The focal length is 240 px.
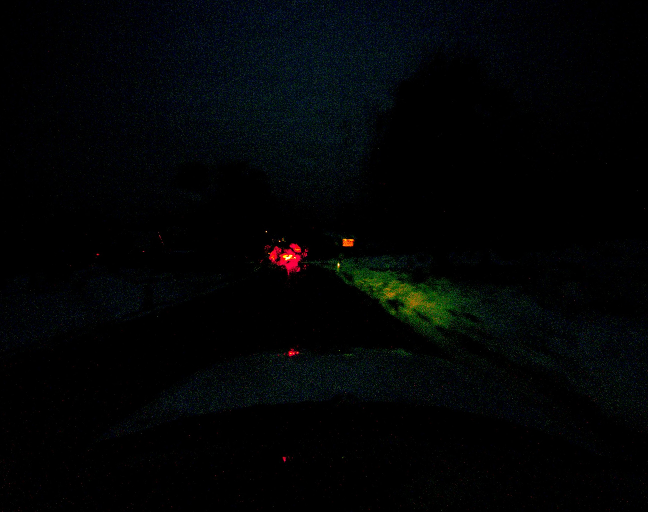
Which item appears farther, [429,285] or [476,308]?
[429,285]

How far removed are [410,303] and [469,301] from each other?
1464mm

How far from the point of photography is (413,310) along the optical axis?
595 centimetres

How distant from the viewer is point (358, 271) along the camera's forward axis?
19513 millimetres

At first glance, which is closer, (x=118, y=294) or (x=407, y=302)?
(x=407, y=302)

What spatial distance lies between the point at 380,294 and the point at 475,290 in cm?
321

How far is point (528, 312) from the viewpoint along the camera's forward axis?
398 centimetres

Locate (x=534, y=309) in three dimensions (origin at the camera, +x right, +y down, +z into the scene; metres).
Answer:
(3.42, 0.90, 4.03)

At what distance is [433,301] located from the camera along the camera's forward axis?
5967 mm

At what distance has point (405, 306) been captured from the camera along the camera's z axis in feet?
20.8

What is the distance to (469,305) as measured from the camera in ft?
16.5

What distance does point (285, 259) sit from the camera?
145 feet

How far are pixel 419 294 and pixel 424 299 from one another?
68 centimetres

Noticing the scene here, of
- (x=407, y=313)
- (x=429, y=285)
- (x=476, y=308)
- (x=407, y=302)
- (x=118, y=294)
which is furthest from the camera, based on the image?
(x=118, y=294)

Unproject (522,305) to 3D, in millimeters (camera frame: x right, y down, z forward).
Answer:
(3430, 891, 4281)

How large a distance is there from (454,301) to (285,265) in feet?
132

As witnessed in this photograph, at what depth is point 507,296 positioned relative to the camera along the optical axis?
4.89 meters

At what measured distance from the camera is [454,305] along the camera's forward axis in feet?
17.4

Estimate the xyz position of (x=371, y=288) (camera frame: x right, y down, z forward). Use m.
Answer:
(1.73, 1.34, 9.66)

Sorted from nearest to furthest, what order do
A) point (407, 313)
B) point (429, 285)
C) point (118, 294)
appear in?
point (407, 313) → point (429, 285) → point (118, 294)

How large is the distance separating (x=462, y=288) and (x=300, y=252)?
4865 centimetres

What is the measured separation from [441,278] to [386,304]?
244cm

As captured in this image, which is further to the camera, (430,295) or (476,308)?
(430,295)
